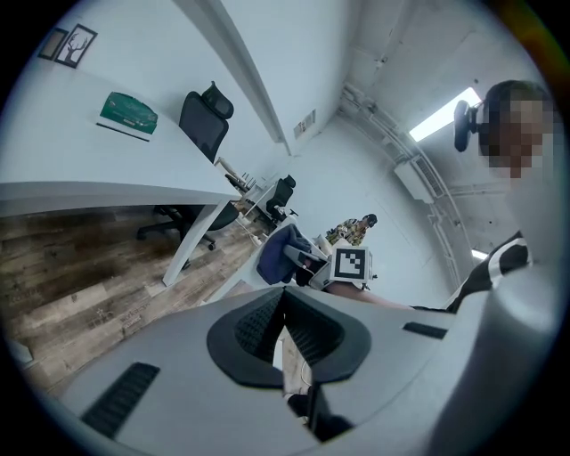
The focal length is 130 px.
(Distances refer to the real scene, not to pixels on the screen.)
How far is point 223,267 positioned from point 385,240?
316.1 centimetres

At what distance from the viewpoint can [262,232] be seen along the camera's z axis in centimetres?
232.8

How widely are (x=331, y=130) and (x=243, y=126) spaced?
2166 mm

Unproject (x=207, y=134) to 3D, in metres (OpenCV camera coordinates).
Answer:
(-0.585, -0.698, 0.841)

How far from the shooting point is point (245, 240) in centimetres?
175.4

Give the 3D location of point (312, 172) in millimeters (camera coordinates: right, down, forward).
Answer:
(628, -1120, 2749)

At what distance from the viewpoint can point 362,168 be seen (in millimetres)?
2527

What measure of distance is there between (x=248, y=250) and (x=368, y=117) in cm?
318.5

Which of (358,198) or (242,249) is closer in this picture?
(242,249)

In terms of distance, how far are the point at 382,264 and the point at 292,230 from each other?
3.33 metres

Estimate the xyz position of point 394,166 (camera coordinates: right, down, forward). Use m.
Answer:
(2.473, -1.299, 2.351)

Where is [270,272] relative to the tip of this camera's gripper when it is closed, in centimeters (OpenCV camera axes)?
(-4.1, 7.2, 22.3)

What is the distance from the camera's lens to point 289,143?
7.347 feet

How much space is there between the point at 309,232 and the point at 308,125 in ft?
7.13

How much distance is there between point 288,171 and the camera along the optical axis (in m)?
2.83

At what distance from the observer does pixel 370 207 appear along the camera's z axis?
2.59m

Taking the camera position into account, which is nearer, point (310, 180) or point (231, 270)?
point (231, 270)

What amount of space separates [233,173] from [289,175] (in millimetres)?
1695

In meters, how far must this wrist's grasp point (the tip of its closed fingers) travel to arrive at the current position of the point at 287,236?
0.21

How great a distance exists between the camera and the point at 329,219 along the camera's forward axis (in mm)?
2785

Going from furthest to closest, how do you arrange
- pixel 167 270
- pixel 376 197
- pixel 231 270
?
pixel 376 197
pixel 231 270
pixel 167 270

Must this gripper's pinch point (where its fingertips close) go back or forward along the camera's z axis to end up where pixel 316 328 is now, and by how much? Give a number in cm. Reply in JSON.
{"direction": "back", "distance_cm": 3.6}

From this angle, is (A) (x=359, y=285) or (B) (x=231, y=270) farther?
(B) (x=231, y=270)

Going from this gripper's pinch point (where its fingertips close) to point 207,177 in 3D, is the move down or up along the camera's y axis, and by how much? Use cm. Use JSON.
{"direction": "up", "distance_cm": 20.6}

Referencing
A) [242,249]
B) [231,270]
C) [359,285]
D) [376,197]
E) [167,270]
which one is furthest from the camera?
[376,197]

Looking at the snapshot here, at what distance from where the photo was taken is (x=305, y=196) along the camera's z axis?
9.297 feet

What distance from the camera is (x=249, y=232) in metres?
2.01
